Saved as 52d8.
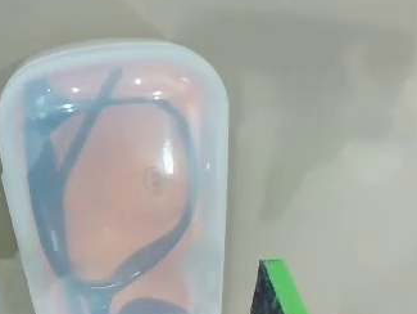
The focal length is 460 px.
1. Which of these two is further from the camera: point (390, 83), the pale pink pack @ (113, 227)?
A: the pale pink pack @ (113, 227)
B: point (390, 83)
B
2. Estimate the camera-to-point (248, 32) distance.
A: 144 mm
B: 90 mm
A
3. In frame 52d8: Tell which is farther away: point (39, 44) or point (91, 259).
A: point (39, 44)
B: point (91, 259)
B
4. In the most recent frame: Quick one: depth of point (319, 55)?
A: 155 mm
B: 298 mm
A
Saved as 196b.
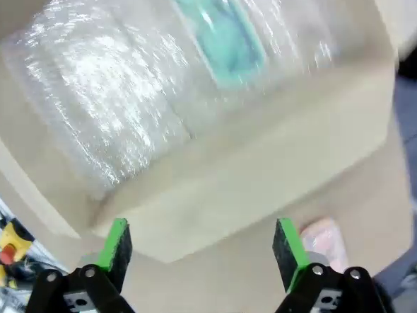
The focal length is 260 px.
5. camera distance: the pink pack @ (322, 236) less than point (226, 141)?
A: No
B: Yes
A
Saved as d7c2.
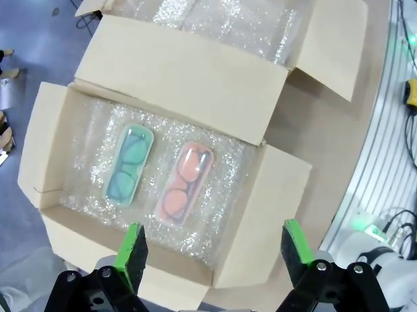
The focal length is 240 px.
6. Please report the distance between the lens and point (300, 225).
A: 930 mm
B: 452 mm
B
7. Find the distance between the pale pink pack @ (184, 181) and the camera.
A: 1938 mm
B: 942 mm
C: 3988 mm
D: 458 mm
D
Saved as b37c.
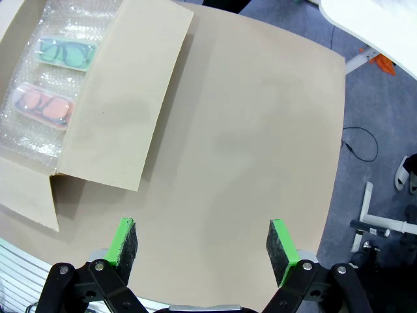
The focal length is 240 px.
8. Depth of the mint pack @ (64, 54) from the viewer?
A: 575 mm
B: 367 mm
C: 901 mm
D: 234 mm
B
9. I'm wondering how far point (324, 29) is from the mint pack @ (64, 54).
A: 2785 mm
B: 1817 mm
B
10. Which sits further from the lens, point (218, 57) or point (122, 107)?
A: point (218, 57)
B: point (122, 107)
A
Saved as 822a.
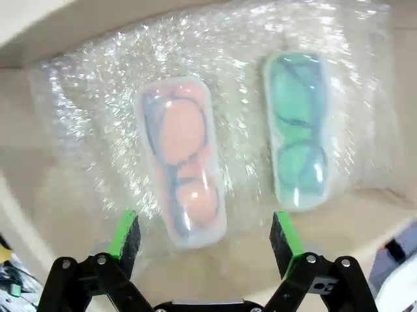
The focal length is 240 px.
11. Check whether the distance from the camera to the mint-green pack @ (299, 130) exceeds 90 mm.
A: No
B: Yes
B
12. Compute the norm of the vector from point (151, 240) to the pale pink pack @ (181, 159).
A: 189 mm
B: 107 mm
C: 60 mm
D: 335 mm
B
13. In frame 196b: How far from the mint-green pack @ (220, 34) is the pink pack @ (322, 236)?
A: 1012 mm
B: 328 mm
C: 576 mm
B
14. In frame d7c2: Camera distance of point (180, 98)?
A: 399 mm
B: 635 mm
A
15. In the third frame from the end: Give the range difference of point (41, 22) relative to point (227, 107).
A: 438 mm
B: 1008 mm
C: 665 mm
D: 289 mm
B
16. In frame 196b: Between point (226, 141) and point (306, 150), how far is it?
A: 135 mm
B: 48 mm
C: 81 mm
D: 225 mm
C
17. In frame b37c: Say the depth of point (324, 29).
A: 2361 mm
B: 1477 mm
B
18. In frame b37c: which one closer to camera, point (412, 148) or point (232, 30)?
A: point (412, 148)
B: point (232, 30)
B
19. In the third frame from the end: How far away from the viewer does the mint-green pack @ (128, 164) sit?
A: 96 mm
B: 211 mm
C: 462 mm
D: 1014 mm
C
